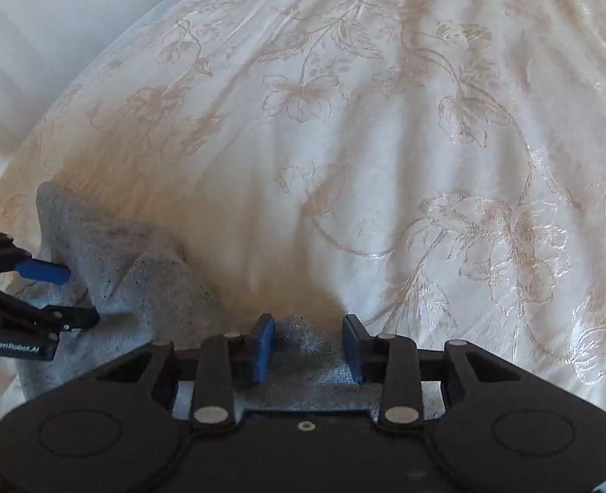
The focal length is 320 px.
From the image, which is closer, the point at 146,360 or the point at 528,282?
the point at 146,360

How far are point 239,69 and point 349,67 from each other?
0.119m

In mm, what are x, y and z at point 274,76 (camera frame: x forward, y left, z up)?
(280, 27, 162)

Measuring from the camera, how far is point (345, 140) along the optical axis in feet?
0.736

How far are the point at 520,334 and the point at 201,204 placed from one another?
231mm

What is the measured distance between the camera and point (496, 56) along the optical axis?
0.222 meters

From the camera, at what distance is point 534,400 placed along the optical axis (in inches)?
2.05

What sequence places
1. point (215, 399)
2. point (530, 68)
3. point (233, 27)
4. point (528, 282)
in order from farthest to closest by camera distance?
point (233, 27), point (530, 68), point (528, 282), point (215, 399)

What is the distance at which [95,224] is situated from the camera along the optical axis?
0.202m

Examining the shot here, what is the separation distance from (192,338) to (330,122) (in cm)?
18.0

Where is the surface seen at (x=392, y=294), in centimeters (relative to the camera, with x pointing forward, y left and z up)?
(17.4, -5.0, -2.7)

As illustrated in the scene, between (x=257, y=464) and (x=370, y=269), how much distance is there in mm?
146

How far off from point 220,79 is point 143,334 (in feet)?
0.853

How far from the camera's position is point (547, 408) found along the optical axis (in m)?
0.049

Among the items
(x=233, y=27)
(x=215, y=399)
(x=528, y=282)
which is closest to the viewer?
(x=215, y=399)

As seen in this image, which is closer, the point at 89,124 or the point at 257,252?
the point at 257,252

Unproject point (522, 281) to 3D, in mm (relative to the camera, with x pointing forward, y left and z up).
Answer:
(164, -133, -21)

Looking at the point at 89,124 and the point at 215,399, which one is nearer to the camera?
the point at 215,399

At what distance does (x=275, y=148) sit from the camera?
9.25 inches

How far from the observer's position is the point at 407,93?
23.1 cm

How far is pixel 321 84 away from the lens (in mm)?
259

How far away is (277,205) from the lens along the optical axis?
0.213 meters

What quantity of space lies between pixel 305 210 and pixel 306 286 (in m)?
0.050
